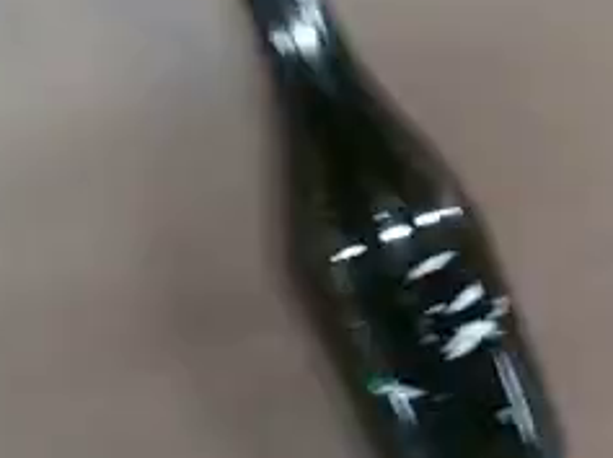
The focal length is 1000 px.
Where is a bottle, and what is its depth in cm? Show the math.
Location: (391, 260)
Edge pixels: (288, 216), (433, 149)
Size in pixels = sqrt((433 - 288)^2 + (216 - 149)^2) = 160 px
True size ≈ 6.6 cm
Distance from the camera = focal length * true size / size in pixels = 1000 * 6.6 / 160 = 41.2 cm
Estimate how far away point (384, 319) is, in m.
0.406
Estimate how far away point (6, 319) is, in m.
0.440
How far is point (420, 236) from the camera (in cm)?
40.0
